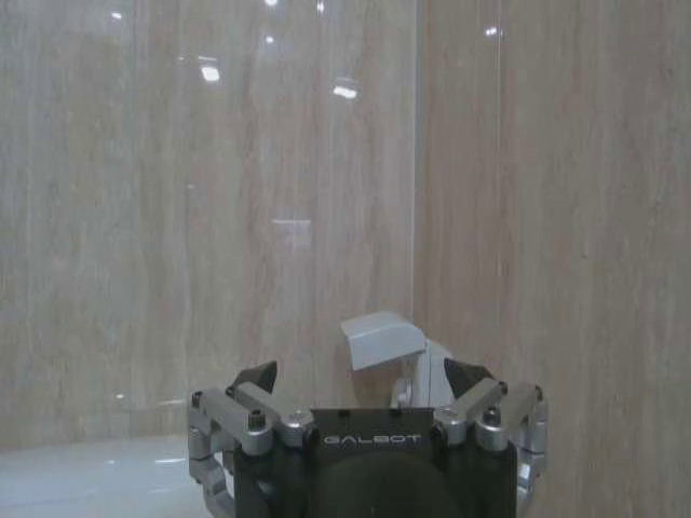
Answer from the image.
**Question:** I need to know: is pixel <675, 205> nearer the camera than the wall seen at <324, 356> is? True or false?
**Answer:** True

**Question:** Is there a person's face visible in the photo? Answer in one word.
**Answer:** No

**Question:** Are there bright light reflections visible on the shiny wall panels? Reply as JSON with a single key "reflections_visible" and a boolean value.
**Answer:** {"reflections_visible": true}

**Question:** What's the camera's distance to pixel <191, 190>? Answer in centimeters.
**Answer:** 49 centimetres

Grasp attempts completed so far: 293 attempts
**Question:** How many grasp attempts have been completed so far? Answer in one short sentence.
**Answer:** 293 grasp attempts have been completed so far.

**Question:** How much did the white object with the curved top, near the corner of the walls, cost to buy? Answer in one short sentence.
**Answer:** I can't tell its price from the photo.

